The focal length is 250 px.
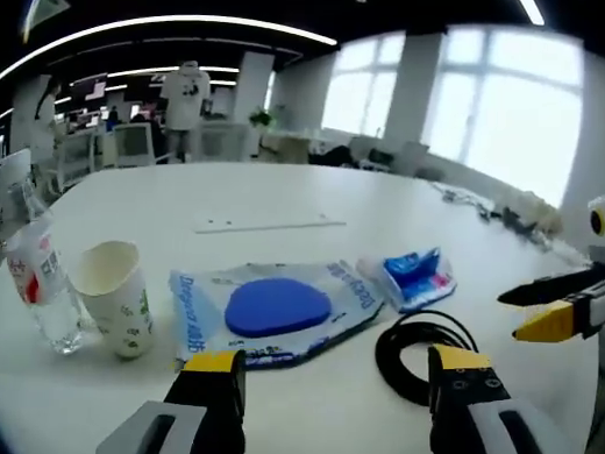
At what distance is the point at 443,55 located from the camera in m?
2.003

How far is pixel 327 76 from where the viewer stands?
164.51 inches

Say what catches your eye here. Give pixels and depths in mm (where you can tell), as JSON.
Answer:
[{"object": "red-and-white label", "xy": [40, 278]}, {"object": "paper cup", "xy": [119, 297]}, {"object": "white table", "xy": [280, 198], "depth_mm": 593}]

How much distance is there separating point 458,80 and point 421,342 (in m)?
2.865

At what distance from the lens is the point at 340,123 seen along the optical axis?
3966 mm

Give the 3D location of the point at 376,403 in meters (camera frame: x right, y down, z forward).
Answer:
(0.056, 0.141, 0.155)

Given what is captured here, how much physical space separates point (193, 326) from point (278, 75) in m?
6.883

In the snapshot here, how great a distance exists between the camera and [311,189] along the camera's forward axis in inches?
27.74

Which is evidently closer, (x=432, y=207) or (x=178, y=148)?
(x=432, y=207)

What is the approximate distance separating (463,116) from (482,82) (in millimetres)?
473

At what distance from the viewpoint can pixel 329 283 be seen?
0.287 m

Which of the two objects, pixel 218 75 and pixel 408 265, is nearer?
pixel 408 265

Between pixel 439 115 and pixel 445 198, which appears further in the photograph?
pixel 439 115

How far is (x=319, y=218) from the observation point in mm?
509

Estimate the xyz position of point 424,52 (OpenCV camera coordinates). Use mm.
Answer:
(1418, -2229, 2242)

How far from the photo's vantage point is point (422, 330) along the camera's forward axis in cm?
22.4

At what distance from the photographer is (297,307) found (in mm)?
238

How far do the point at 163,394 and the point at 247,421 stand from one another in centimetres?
7.0
